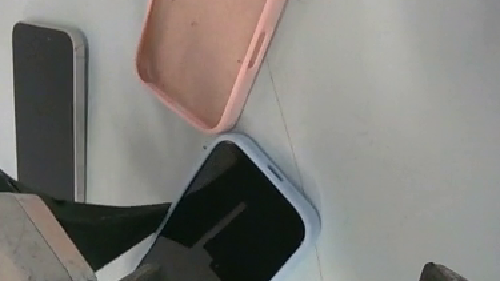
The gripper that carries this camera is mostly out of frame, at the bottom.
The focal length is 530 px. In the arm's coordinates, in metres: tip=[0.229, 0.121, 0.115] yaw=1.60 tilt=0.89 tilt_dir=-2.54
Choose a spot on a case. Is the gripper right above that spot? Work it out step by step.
Case: at (218, 4)
Where the gripper would land: (419, 209)
Offset right in the picture ≈ -0.108 m
Offset up in the picture ≈ 0.098 m
Picture right, in the arm's axes = (cos(yaw), sin(yaw)) = (cos(1.60), sin(1.60)) = (-0.029, 1.000)
Picture up, in the arm's axes = (-sin(yaw), cos(yaw)) = (-1.000, -0.029)
Move = offset right × picture right + offset up × picture up = -0.108 × (-0.029, 1.000) + 0.098 × (-1.000, -0.029) = (-0.095, -0.111) m
Target = tip + move = (0.229, 0.121) + (-0.095, -0.111) = (0.134, 0.010) m
Length of the move = √((-0.095)² + (-0.111)²) = 0.146 m
Lined up (within 0.02 m)? 0.146 ≥ 0.02, so no
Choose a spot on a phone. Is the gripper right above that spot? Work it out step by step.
Phone: at (235, 232)
Where the gripper would land: (419, 209)
Offset right in the picture ≈ -0.099 m
Offset up in the picture ≈ -0.020 m
Picture right, in the arm's axes = (cos(yaw), sin(yaw)) = (cos(1.60), sin(1.60)) = (-0.029, 1.000)
Picture up, in the arm's axes = (-sin(yaw), cos(yaw)) = (-1.000, -0.029)
Move = offset right × picture right + offset up × picture up = -0.099 × (-0.029, 1.000) + (-0.020) × (-1.000, -0.029) = (0.023, -0.098) m
Target = tip + move = (0.229, 0.121) + (0.023, -0.098) = (0.252, 0.023) m
Length of the move = √(0.023² + (-0.098)²) = 0.101 m
Lined up (within 0.02 m)? 0.101 ≥ 0.02, so no
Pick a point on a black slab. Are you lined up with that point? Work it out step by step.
Black slab: at (46, 112)
Where the gripper would land: (419, 209)
Offset right in the picture ≈ -0.257 m
Offset up in the picture ≈ 0.045 m
Picture right, in the arm's axes = (cos(yaw), sin(yaw)) = (cos(1.60), sin(1.60)) = (-0.029, 1.000)
Picture up, in the arm's axes = (-sin(yaw), cos(yaw)) = (-1.000, -0.029)
Move = offset right × picture right + offset up × picture up = -0.257 × (-0.029, 1.000) + 0.045 × (-1.000, -0.029) = (-0.038, -0.258) m
Target = tip + move = (0.229, 0.121) + (-0.038, -0.258) = (0.191, -0.137) m
Length of the move = √((-0.038)² + (-0.258)²) = 0.261 m
Lined up (within 0.02 m)? 0.261 ≥ 0.02, so no
